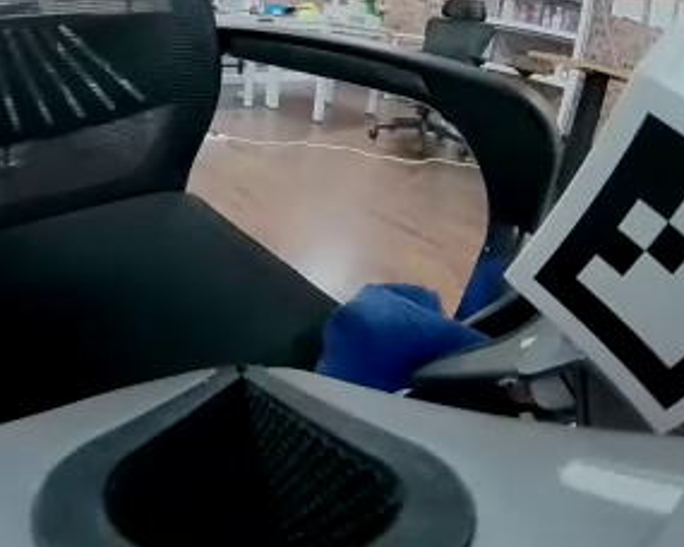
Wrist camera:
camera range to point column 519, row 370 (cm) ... 13.1
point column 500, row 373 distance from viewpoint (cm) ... 14.1
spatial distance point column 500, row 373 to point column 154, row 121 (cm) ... 37.0
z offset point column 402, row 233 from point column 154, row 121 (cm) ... 114.5
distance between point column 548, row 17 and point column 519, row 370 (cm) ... 415.6
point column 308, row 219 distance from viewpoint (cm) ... 140.6
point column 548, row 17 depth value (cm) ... 290.1
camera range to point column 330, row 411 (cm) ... 9.1
